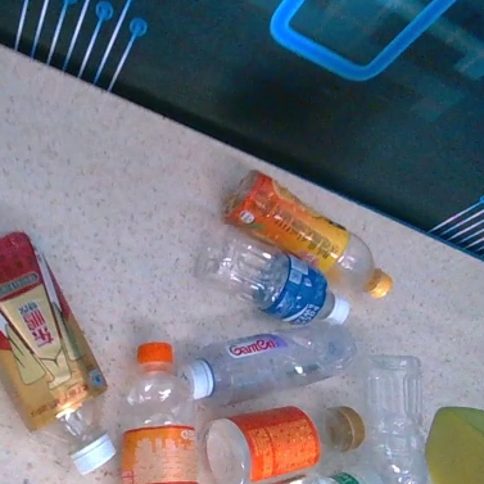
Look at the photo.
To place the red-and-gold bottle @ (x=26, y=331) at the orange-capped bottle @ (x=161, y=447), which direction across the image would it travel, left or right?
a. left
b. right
b
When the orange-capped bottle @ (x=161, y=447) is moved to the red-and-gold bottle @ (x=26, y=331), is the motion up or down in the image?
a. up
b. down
a
